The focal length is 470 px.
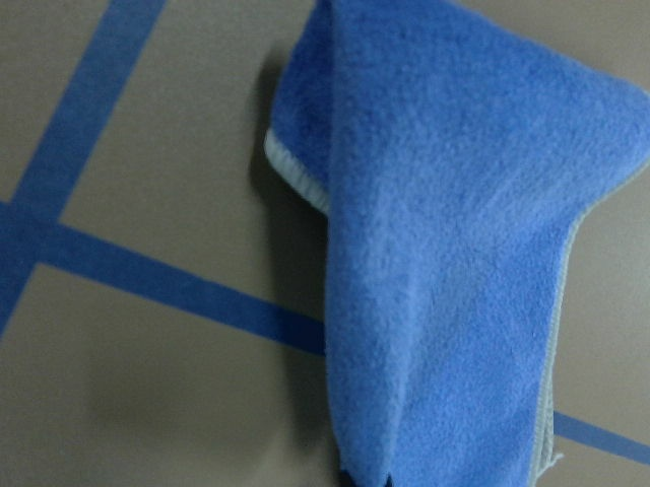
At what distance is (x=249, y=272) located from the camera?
13.6cm

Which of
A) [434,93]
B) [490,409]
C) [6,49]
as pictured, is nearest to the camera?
[6,49]

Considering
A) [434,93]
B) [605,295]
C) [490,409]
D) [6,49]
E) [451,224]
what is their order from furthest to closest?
[605,295] > [490,409] > [451,224] > [434,93] > [6,49]

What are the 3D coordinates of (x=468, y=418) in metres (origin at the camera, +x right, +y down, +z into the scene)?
(0.054, 0.067, 0.179)

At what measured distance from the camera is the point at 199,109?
0.398ft

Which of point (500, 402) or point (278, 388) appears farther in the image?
point (500, 402)

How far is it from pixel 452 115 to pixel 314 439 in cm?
11.3

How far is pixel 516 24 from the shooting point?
0.164m

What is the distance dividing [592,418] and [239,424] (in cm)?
18.5

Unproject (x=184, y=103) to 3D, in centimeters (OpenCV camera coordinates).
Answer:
(-3.6, -3.5, 11.9)

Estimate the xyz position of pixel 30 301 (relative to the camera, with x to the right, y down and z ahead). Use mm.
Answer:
(-71, 14, 112)

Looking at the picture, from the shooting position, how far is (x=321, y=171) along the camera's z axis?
0.127 m

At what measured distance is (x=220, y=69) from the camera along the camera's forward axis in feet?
0.399

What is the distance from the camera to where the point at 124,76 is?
0.367 feet

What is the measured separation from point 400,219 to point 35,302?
0.308 ft

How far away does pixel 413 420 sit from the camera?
0.537ft

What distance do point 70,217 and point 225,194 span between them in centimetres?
3.8

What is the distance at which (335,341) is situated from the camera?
0.417ft

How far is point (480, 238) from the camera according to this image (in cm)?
15.4

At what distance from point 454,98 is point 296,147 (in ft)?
0.145

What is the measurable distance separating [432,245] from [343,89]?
0.176ft

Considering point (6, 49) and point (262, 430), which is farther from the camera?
point (262, 430)
